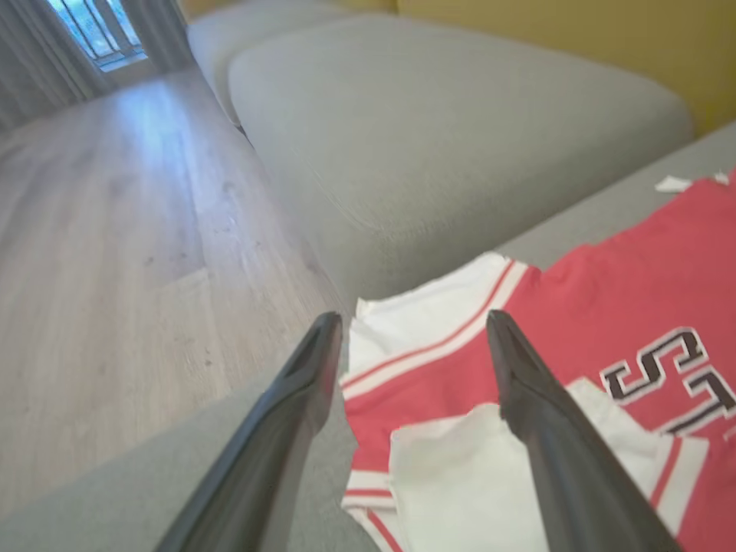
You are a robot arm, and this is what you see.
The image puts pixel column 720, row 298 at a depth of 208 millimetres.
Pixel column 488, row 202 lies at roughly 425 millimetres from the camera.
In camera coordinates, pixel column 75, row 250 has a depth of 1259 millimetres.
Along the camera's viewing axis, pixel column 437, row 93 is 585 millimetres out.
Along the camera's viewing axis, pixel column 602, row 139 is 452 millimetres out.
